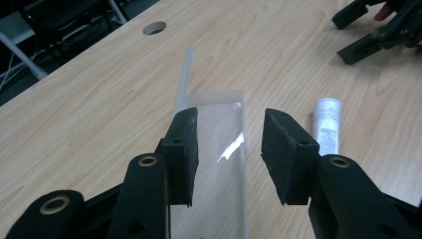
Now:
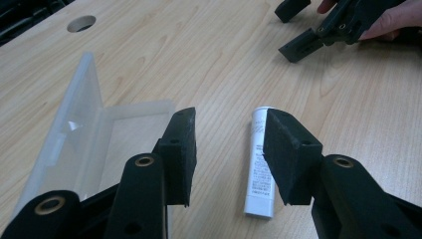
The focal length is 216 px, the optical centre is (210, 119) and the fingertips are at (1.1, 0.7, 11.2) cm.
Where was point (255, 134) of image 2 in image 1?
[319, 121]
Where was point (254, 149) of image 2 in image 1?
[318, 132]
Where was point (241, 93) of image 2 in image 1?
[301, 88]
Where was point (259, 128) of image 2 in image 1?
[323, 116]
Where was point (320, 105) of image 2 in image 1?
[377, 101]
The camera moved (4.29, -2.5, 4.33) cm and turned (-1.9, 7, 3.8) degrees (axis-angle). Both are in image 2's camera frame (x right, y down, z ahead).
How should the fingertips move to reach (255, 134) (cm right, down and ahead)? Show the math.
Match in image 1: (319, 121)
Lens distortion: small
With the camera's turn undone = (319, 121) rotated by (1.9, -7, -3.8) degrees = (287, 108)
Disparity in x = 287 - 255 = 32 px
Pixels from centre = 287 - 210 = 77 px
Depth = (focal length * move right - pixels from centre * move ahead) / disparity = (216 * 4.29 - 77 * 4.33) / 32 = (926.64 - 333.41) / 32 = 593.23 / 32 = 18.5 cm
Right of the camera = (x - centre x) * depth / focal length = (255 - 210) * 18.5 / 216 = 3.9 cm
Down from the camera = (y - centre y) * depth / focal length = (134 - 119) * 18.5 / 216 = 1.3 cm
Offset = (right, down, depth) - fingertips = (3.9, 1.3, 18.5) - (1.1, 0.7, 11.2) = (2.8, 0.6, 7.3) cm
If I closed now, would that point be between the fingertips? no
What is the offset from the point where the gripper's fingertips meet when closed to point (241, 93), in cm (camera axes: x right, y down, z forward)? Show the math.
Match in image 1: (301, 88)
Lens distortion: small
With the camera's turn undone = (301, 88) rotated by (1.9, -7, -3.8) degrees = (269, 77)
Disparity in x = 269 - 241 = 28 px
Pixels from centre = 269 - 210 = 59 px
Depth = (focal length * move right - pixels from centre * move ahead) / disparity = (216 * 4.29 - 59 * 4.33) / 28 = (926.64 - 255.47) / 28 = 671.17 / 28 = 24.0 cm
Right of the camera = (x - centre x) * depth / focal length = (241 - 210) * 24.0 / 216 = 3.4 cm
Down from the camera = (y - centre y) * depth / focal length = (93 - 119) * 24.0 / 216 = -2.9 cm
Offset = (right, down, depth) - fingertips = (3.4, -2.9, 24.0) - (1.1, 0.7, 11.2) = (2.3, -3.6, 12.8) cm
If I closed now, would that point be between the fingertips? no
